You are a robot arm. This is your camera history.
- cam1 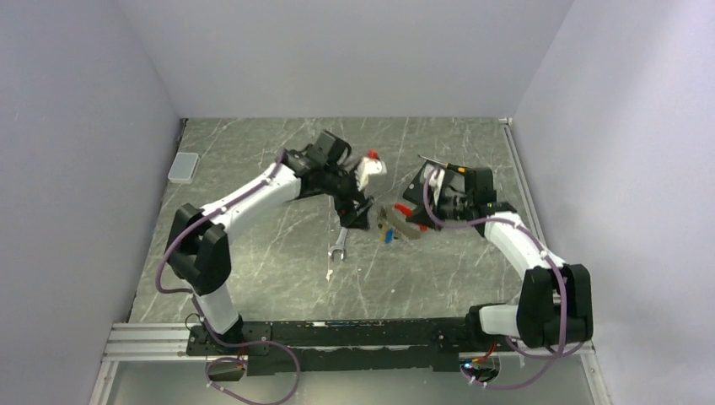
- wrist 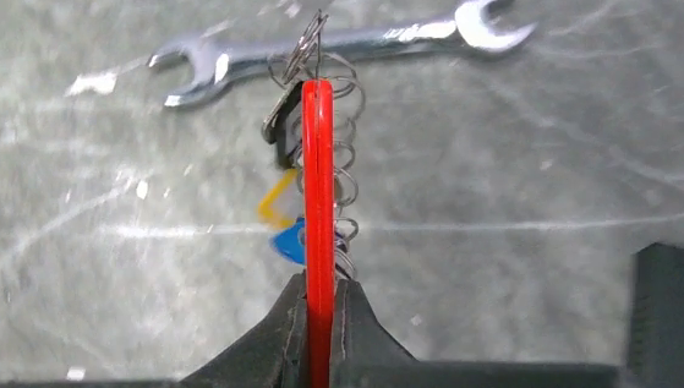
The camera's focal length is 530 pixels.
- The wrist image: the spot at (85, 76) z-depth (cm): 34
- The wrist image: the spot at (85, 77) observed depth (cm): 34
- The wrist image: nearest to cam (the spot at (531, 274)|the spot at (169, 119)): spot at (531, 274)
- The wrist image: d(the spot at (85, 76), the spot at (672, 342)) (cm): 35
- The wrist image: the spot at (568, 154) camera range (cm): 28
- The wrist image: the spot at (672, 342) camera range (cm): 22
